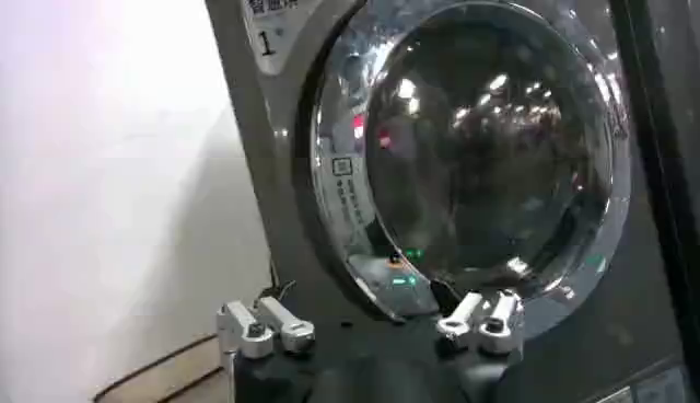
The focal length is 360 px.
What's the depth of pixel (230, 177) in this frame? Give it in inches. 47.9 inches
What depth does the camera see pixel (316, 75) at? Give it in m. 0.492 metres
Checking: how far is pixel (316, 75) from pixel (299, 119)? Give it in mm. 65 millimetres
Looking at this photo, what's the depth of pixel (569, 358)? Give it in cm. 59.3 centimetres
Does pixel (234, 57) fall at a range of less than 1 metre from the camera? yes
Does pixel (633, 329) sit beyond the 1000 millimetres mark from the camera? no
